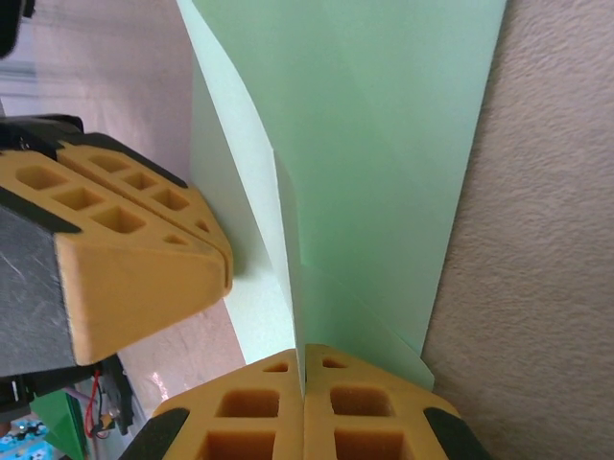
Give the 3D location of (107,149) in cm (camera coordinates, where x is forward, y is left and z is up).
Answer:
(12.6, 6.6, 2.6)

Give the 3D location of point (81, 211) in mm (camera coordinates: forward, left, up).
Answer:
(92, 55, 4)

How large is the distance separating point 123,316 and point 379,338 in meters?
0.062

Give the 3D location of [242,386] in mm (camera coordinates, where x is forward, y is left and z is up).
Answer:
(72, 12, -30)

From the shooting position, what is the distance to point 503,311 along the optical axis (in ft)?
0.206

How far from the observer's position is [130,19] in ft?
0.578

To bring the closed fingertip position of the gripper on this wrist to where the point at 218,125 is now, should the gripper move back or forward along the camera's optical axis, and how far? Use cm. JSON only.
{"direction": "forward", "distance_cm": 3.2}

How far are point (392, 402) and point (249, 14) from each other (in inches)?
3.94

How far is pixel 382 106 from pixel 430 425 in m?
0.058

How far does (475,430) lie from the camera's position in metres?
0.071

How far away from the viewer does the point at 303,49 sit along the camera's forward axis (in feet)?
0.291

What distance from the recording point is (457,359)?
7.1cm

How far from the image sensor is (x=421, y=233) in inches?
2.87

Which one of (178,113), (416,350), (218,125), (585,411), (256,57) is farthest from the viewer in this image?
(178,113)

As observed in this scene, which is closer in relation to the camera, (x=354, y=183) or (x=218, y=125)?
(x=354, y=183)

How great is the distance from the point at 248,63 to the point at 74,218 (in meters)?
0.062

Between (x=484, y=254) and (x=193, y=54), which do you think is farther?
(x=193, y=54)

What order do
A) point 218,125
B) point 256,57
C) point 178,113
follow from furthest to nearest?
point 178,113, point 218,125, point 256,57

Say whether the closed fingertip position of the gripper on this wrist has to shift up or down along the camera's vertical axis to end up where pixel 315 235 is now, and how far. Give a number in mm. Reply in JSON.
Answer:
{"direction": "up", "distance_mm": 32}

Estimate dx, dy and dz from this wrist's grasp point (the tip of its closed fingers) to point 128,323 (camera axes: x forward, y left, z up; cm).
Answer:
(0.1, 4.5, 1.0)

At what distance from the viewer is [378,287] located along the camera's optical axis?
0.084 m

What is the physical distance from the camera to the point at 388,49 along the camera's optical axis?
0.071 meters

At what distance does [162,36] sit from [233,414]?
0.475 feet

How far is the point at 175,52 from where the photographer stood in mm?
145

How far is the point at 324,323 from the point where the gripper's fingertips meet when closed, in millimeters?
11
